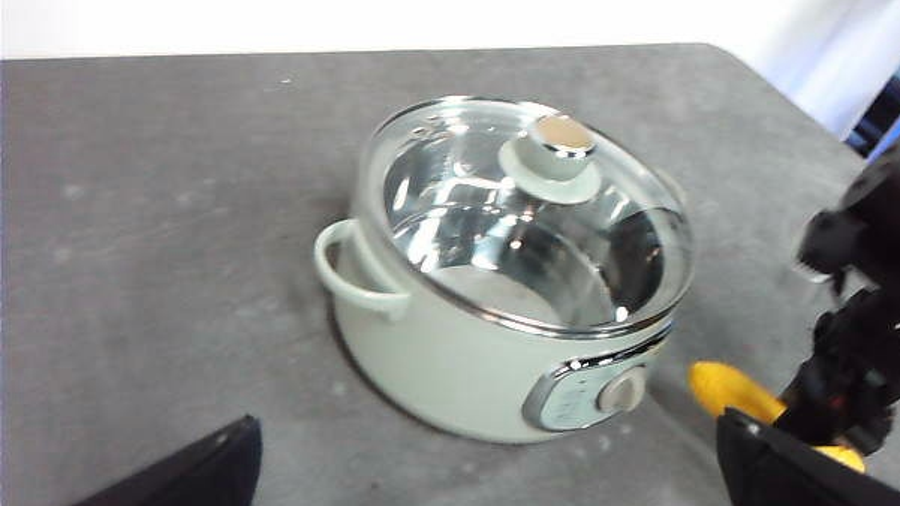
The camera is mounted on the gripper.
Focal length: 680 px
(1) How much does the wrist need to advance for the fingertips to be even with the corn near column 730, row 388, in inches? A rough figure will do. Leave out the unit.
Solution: 13
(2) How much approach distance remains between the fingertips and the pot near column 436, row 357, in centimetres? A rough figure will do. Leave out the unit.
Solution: 26
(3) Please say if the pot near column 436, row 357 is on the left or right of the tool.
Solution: left
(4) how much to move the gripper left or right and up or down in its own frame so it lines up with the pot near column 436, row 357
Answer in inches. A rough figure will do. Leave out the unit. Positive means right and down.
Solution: (-1, 4)
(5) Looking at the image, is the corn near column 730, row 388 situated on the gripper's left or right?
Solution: right
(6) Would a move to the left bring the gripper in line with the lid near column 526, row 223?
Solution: No
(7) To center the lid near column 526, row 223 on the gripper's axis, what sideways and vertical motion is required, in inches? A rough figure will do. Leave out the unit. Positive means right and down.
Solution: (1, 3)
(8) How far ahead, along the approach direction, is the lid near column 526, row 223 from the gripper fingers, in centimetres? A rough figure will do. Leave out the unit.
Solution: 43
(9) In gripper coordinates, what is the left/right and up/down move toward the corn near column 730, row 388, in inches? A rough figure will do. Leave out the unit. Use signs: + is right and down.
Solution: (7, 6)
